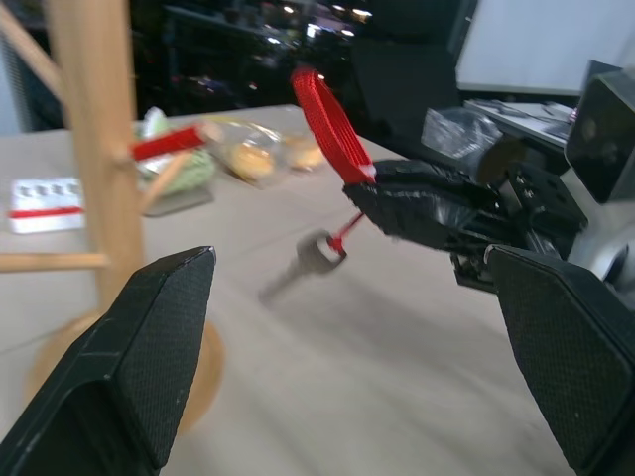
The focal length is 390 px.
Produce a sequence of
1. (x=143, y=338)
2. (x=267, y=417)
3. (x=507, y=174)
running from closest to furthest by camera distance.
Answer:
(x=143, y=338)
(x=507, y=174)
(x=267, y=417)

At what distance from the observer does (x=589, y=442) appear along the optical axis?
0.207 feet

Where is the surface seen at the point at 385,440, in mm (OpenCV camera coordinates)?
(47, 139, 267)

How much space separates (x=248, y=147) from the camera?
1.920ft

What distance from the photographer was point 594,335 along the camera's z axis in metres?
0.06

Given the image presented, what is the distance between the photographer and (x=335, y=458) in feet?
0.83

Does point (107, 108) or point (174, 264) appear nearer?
point (174, 264)

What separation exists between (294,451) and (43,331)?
214mm

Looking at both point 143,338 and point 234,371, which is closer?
point 143,338

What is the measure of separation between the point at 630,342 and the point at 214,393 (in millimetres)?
268

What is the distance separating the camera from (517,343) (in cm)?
8.7

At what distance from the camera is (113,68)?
17.6 centimetres

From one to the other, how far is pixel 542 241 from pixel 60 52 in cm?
23.0

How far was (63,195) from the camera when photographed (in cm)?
44.7

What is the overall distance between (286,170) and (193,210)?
0.564 feet

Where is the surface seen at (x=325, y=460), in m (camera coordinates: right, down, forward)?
(0.005, 0.143, 0.251)

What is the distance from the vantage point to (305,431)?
266 millimetres

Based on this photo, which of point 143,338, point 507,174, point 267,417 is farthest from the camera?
point 267,417

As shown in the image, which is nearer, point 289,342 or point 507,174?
point 507,174

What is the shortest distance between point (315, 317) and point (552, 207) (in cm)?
23.8

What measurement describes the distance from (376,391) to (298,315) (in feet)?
0.32

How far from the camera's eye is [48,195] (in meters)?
0.44

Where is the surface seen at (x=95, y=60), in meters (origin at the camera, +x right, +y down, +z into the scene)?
(-0.100, -0.080, 0.173)
